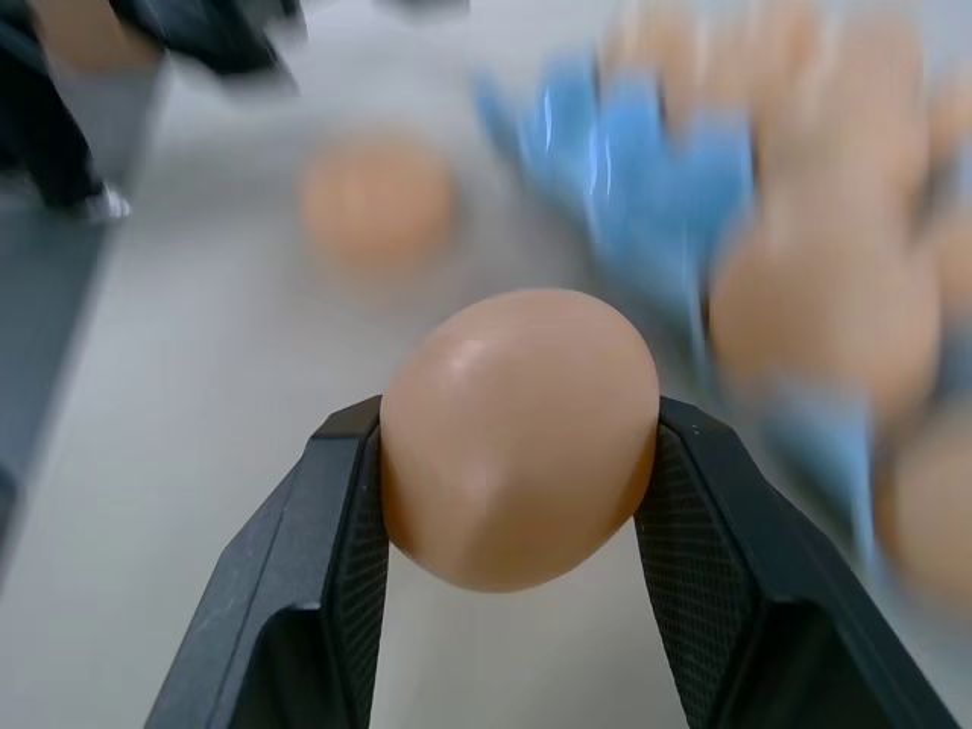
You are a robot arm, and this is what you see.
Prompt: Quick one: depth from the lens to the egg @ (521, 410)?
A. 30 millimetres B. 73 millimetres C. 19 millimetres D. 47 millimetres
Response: B

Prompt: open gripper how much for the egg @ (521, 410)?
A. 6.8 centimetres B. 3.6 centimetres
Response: B

